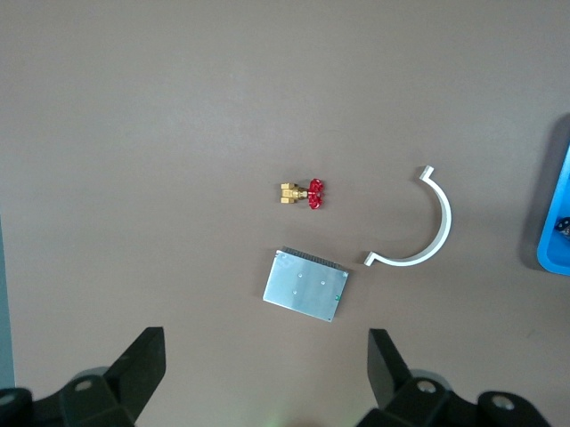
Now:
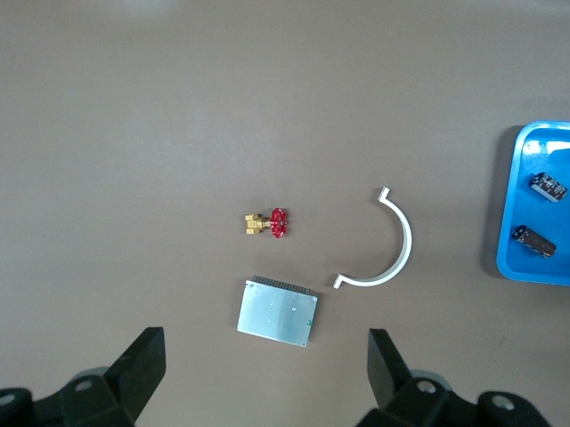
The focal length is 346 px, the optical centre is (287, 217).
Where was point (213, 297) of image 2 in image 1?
[240, 265]
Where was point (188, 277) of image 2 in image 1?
[216, 242]
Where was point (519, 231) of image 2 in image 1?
[564, 223]
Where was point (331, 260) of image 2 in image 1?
[365, 236]
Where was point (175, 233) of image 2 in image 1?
[206, 197]
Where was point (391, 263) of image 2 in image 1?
[426, 245]
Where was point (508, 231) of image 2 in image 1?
[554, 223]
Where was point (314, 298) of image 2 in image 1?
[345, 273]
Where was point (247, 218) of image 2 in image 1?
[282, 187]
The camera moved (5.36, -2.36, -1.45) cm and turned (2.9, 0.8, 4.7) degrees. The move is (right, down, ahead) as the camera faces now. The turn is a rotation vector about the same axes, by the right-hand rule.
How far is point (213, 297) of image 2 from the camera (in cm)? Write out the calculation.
Match in image 1: (240, 265)
Lens distortion: small
Without the rotation = (240, 265) rotated by (-2.9, -0.8, -4.7) degrees = (240, 287)
Shift in x = 240 - 213 = 27 px
Pixels from centre = 240 - 287 = -47 px
Depth = (focal length * move right - pixels from centre * move ahead) / shift = (346 * 5.36 - (-47) * (-1.45)) / 27 = (1854.56 - 68.15) / 27 = 1786.41 / 27 = 66.2 cm
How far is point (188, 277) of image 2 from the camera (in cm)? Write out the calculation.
Match in image 1: (216, 242)
Lens distortion: small
Without the rotation = (216, 242) rotated by (-2.9, -0.8, -4.7) degrees = (214, 266)
Shift in x = 214 - 188 = 26 px
Pixels from centre = 214 - 287 = -73 px
Depth = (focal length * move right - pixels from centre * move ahead) / shift = (346 * 5.36 - (-73) * (-1.45)) / 26 = (1854.56 - 105.85) / 26 = 1748.71 / 26 = 67.3 cm
